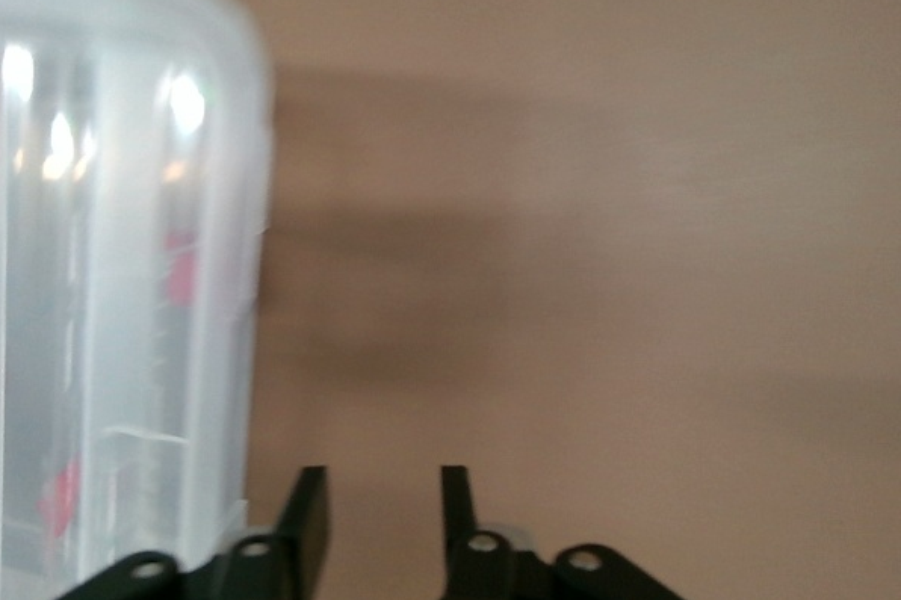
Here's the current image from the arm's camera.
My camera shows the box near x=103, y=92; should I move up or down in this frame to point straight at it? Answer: up
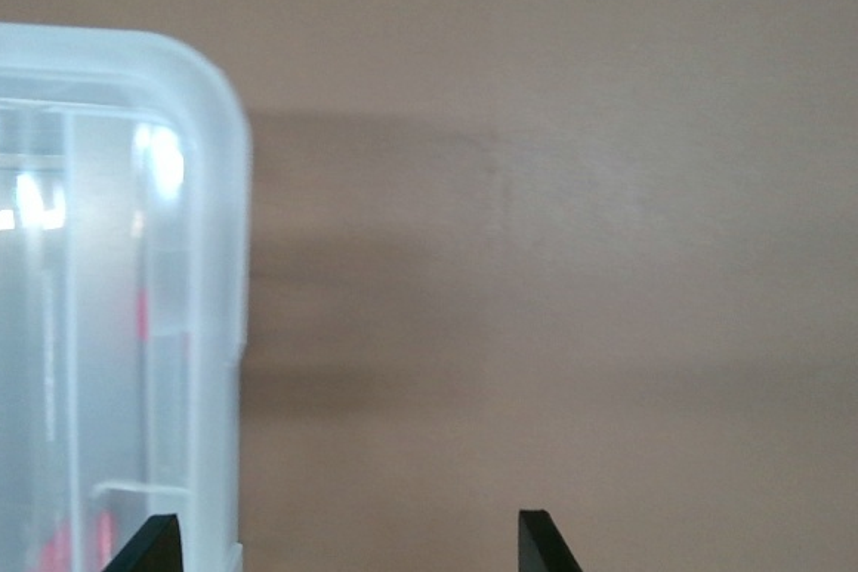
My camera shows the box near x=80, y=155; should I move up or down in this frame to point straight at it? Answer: up
